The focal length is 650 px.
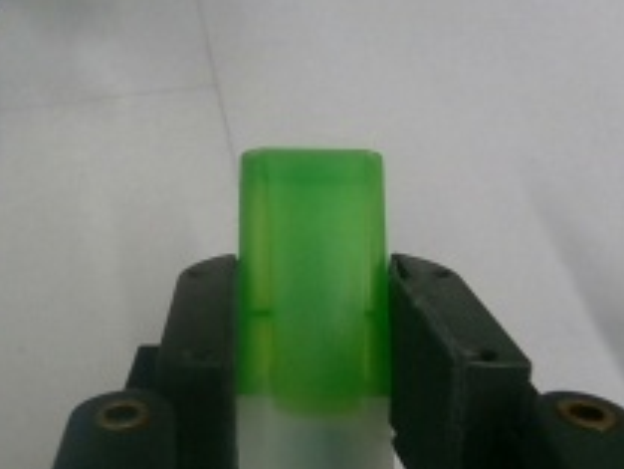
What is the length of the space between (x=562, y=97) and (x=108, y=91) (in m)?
0.178

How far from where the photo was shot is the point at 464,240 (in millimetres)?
226

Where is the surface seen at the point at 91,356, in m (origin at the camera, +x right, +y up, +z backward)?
(-0.066, -0.037, -0.188)

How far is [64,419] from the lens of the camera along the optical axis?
17.6cm

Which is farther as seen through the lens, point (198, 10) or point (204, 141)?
point (198, 10)

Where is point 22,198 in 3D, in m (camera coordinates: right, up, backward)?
(-0.099, 0.012, -0.214)

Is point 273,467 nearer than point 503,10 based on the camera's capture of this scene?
Yes

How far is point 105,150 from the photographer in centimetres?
23.0

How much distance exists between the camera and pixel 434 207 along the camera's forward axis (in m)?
0.233

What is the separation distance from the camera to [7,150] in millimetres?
224

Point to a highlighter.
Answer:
(312, 309)

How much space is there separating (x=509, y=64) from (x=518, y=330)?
121 millimetres

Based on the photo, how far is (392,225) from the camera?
227mm

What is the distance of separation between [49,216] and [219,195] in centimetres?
5.8

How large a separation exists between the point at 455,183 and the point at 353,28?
8.6cm

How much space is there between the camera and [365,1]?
0.289 m

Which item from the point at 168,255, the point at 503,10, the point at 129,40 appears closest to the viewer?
the point at 168,255

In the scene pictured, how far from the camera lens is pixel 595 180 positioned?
248 mm
